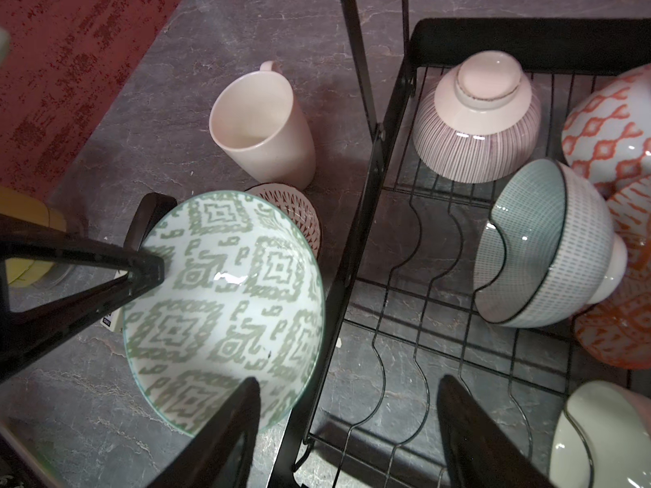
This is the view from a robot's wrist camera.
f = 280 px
Thinking about the orange-patterned bowl near [649, 207], would the cream mug need to go farther away from the camera or closer to the camera to end up in the same spot?
Answer:
Closer
The cream mug stays put; if you carried the orange-patterned bowl near [649, 207] there, would you move it right or left across the image?
Answer:
Left
In image coordinates, must the orange-patterned bowl near [649, 207] move up or down to reach the cream mug?
Answer:
Up
